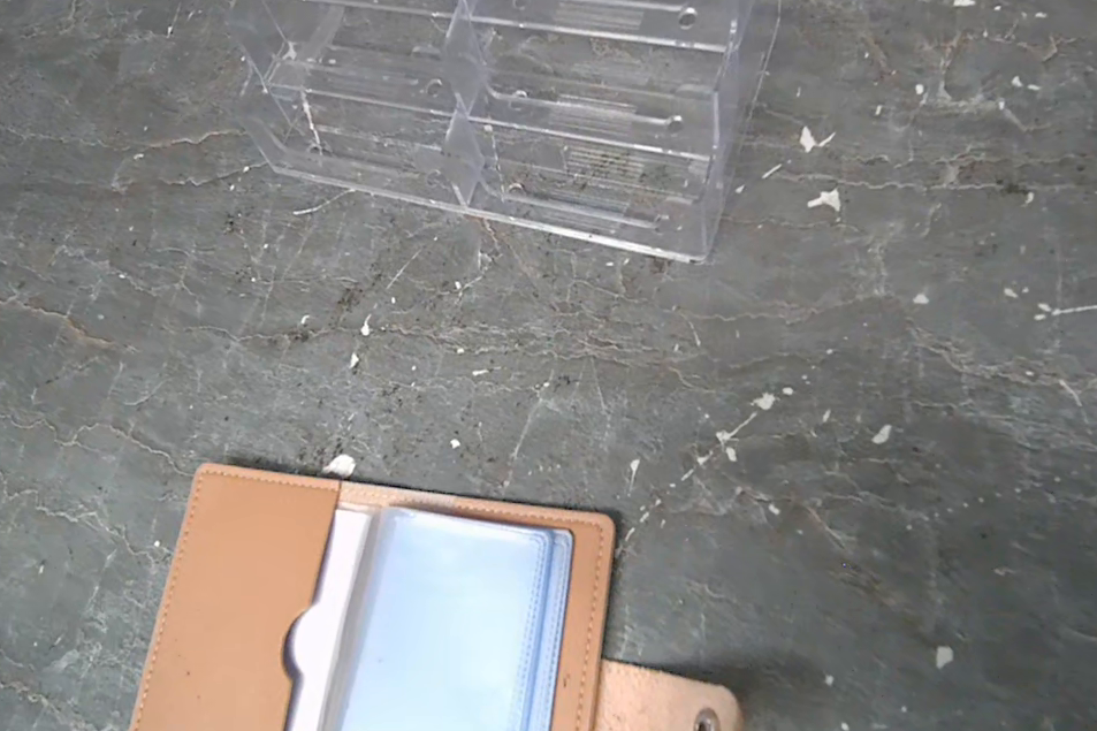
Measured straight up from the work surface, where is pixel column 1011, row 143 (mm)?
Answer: 0
